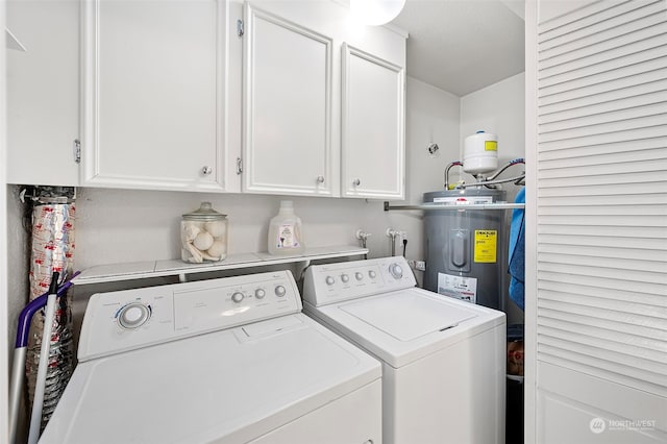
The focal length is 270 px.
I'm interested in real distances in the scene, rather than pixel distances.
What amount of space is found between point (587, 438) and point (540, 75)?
130cm

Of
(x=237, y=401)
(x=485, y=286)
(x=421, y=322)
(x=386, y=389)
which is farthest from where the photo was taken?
(x=485, y=286)

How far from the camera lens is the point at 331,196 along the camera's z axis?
1.45 metres

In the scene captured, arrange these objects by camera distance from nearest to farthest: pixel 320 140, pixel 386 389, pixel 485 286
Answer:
pixel 386 389 → pixel 320 140 → pixel 485 286

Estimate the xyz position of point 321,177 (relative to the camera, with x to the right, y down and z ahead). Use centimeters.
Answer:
(-6, -22, 140)

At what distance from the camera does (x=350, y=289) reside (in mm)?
1453

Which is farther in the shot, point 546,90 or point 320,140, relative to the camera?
point 320,140

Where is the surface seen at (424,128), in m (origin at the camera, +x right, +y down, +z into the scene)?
(0.74, -0.76, 2.24)

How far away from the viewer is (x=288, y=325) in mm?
1153

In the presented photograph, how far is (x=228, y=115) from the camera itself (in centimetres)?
116

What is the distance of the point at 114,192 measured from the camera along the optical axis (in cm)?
116

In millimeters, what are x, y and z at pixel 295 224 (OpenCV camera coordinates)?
(-202, 14, 1458)

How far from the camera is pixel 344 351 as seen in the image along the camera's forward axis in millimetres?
945

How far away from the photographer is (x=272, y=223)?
4.74ft

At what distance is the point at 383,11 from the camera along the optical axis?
117cm

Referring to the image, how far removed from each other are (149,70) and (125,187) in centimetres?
44

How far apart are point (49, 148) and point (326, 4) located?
134cm

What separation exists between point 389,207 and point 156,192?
1416 millimetres

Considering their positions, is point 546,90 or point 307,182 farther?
point 307,182

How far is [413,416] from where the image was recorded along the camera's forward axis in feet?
3.07

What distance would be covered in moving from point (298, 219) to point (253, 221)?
24 centimetres

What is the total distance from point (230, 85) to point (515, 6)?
4.27 ft

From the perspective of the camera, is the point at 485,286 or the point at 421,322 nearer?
the point at 421,322
